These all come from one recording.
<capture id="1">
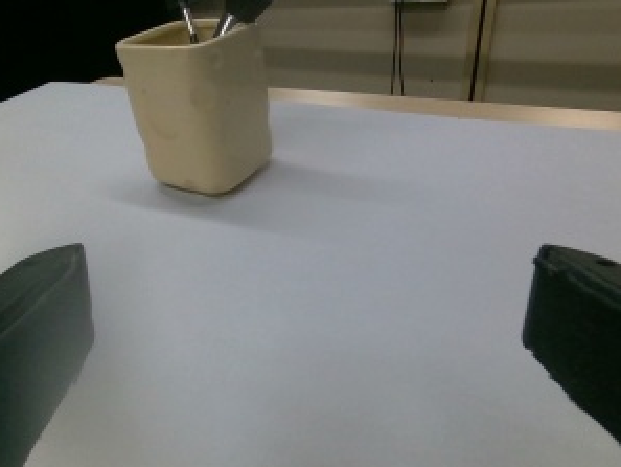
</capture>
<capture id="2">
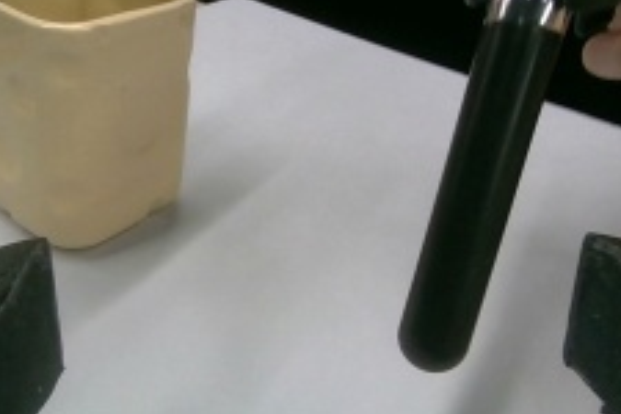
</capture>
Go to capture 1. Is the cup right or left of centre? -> Left
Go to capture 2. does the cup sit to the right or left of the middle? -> Left
